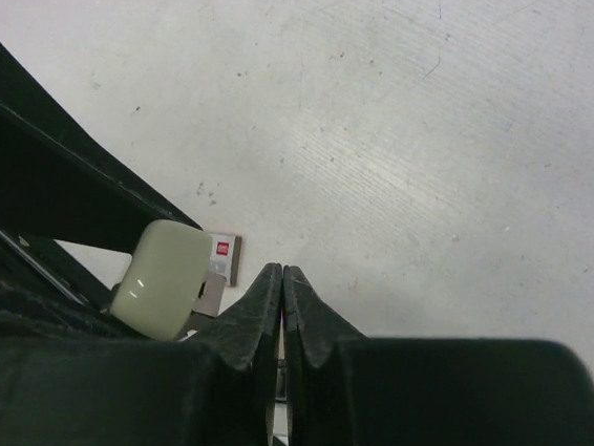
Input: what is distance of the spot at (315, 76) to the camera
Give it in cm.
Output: Roughly 32.3 centimeters.
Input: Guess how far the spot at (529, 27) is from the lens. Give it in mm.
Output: I'd say 288 millimeters.
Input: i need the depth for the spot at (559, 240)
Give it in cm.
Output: Somewhere near 27.1 centimeters.
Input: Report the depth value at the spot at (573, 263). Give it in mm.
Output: The spot at (573, 263) sits about 267 millimeters away.
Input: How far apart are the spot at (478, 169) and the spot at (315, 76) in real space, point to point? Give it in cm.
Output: Estimated: 14.0 centimeters.
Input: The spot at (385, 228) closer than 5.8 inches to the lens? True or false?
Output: false
